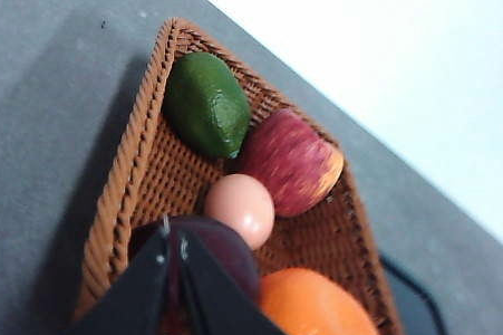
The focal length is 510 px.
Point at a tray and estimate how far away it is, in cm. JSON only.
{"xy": [157, 176], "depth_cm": 32.9}
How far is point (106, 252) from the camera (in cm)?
19.4
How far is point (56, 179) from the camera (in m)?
0.285
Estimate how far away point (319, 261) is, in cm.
35.2
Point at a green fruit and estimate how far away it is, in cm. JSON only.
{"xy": [206, 109], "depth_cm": 35.4}
